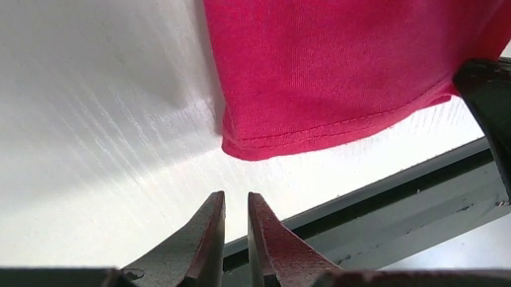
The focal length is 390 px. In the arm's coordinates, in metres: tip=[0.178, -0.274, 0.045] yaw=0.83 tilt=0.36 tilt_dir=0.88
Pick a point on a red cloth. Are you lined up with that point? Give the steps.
Red cloth: at (347, 15)
Where the gripper would land: (203, 143)
Offset right in the picture ≈ 0.046 m
Offset up in the picture ≈ 0.062 m
Picture right, in the arm's axes = (cos(yaw), sin(yaw)) = (cos(0.83), sin(0.83)) = (0.675, 0.738)
Picture up, in the arm's axes = (-sin(yaw), cos(yaw)) = (-0.738, 0.675)
Move = offset right × picture right + offset up × picture up = 0.046 × (0.675, 0.738) + 0.062 × (-0.738, 0.675) = (-0.015, 0.076) m
Goal = tip + move = (0.178, -0.274) + (-0.015, 0.076) = (0.163, -0.198) m
Distance to move = √((-0.015)² + 0.076²) = 0.077 m
Lined up (within 0.02 m)? 0.077 ≥ 0.02, so no
